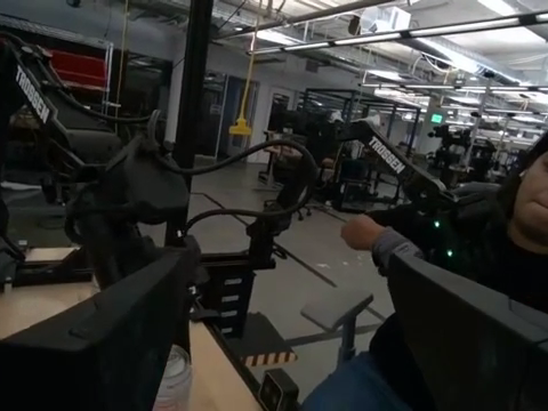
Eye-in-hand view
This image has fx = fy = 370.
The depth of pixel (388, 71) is 523 cm.
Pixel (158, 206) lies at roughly 33 cm from the camera.
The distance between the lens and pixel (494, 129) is 507 cm.
